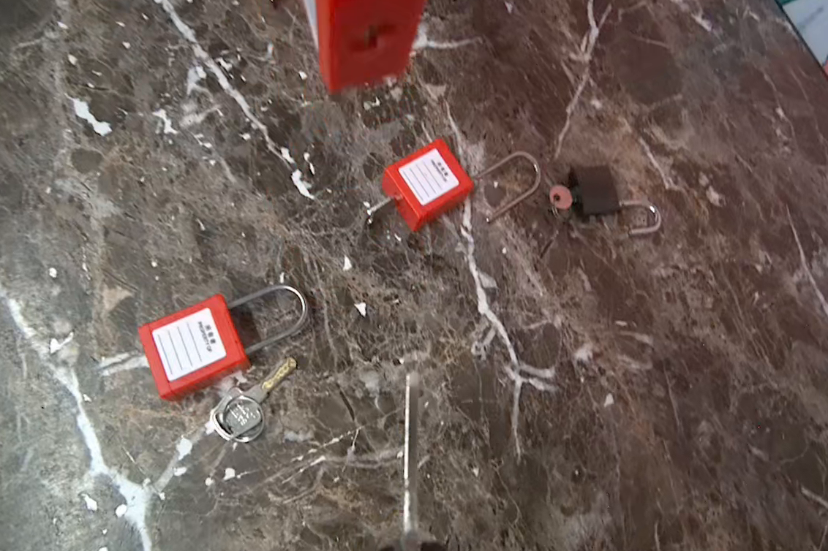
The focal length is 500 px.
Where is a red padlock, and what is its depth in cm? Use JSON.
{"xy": [194, 351], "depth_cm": 25.9}
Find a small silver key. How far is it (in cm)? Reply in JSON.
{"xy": [238, 414], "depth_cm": 27.0}
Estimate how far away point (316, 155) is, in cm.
32.6
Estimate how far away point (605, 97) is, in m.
0.382
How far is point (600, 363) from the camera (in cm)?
31.7
